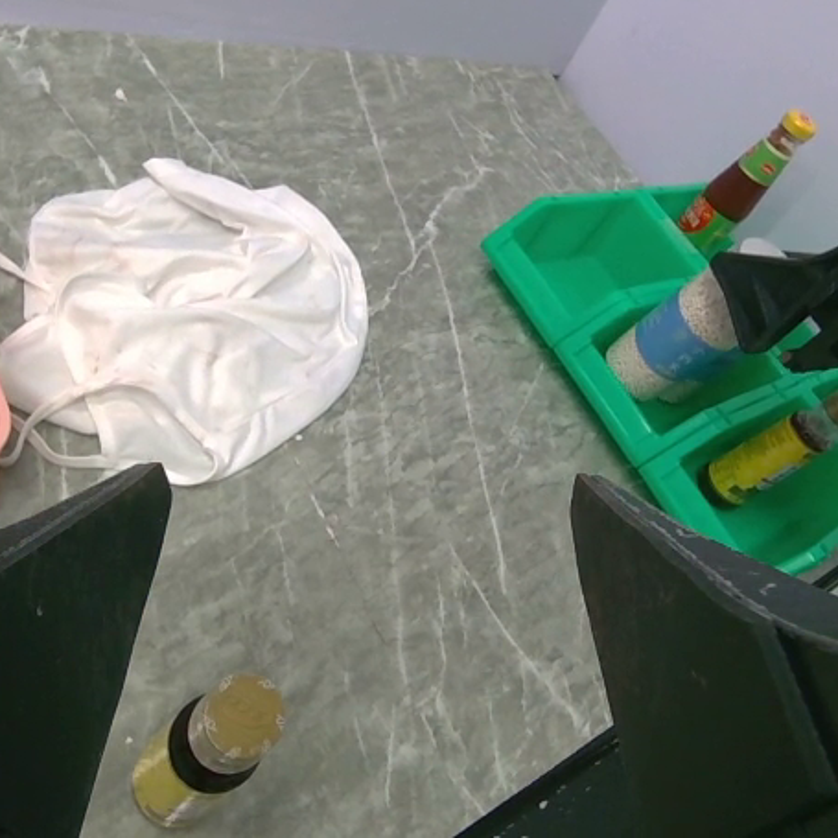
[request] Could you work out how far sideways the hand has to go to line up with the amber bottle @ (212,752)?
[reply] 5 cm to the left
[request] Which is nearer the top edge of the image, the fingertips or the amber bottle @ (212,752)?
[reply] the fingertips
